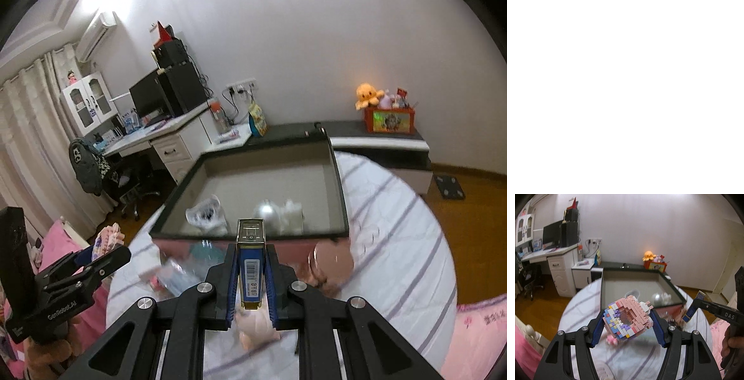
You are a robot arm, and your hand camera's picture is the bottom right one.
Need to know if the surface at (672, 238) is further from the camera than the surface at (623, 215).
yes

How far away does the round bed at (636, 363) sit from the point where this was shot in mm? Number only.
143

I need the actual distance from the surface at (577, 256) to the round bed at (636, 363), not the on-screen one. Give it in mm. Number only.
1450

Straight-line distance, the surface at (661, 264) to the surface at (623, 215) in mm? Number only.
956

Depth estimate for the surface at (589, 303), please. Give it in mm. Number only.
267

